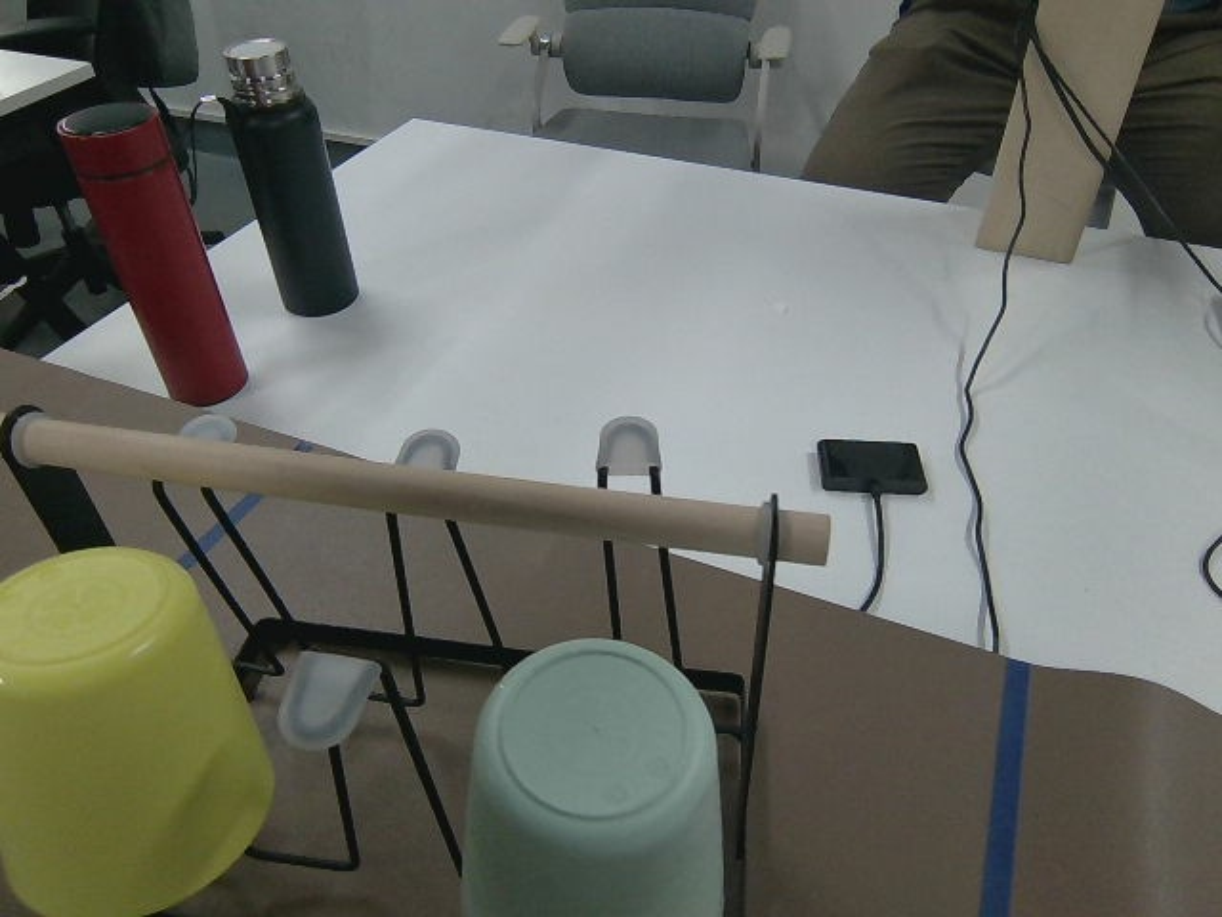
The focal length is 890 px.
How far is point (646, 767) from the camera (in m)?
0.203
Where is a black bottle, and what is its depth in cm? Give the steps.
Location: (293, 182)
Edge pixels: (245, 40), (334, 311)
Size in the image = sqrt((334 - 245)^2 + (311 - 40)^2) = 285 px
True size ≈ 23.3 cm
Depth = focal length * true size / size in the image = 890 * 23.3 / 285 = 72.8 cm
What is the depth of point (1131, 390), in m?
0.728
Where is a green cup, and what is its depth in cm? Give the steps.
Location: (596, 784)
Edge pixels: (472, 777), (718, 777)
Size in the image = 718 - 472 = 246 px
True size ≈ 5.7 cm
Depth = focal length * true size / size in the image = 890 * 5.7 / 246 = 20.6 cm
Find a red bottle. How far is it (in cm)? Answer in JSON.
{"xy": [151, 251], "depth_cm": 62.7}
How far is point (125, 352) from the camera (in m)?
0.778
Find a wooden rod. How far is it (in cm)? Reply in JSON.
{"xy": [422, 490], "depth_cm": 24.2}
